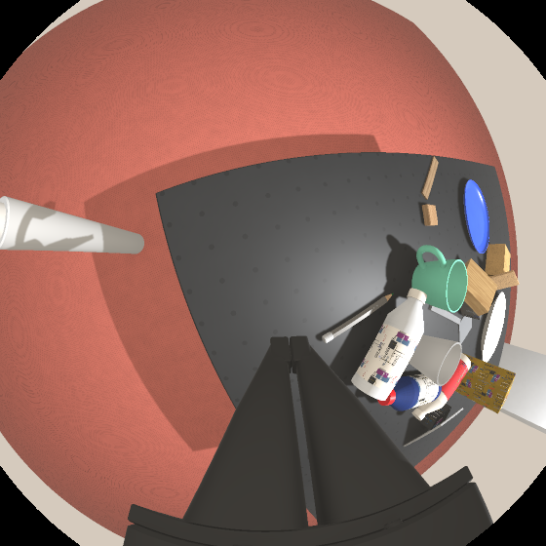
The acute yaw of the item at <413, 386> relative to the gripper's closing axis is 16 deg.
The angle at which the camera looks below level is 77 deg.
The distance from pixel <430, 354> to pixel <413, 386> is 6.7 centimeters.
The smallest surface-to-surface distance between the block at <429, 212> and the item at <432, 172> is 1.1 centimeters.
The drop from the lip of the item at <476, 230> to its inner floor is 1.3 centimeters.
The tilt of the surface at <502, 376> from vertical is 0 deg.
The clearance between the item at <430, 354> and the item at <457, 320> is 5.0 centimeters.
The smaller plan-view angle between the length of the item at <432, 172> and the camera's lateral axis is 54 deg.
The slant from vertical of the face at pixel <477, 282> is 52 deg.
